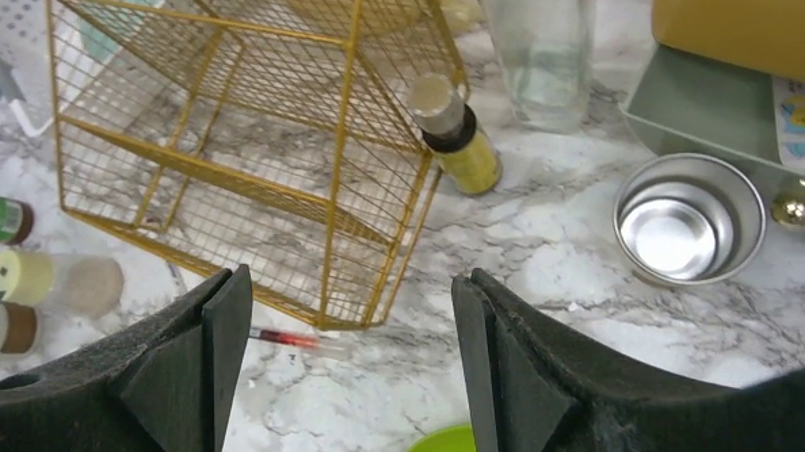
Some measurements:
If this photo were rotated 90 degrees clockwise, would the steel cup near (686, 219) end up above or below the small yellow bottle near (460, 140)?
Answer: below
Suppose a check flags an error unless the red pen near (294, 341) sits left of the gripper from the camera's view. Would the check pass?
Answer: yes
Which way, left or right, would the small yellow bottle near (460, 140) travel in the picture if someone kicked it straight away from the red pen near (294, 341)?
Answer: right
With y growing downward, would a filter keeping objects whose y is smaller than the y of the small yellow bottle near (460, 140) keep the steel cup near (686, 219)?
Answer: no
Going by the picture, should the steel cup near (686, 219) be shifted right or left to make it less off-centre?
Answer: left
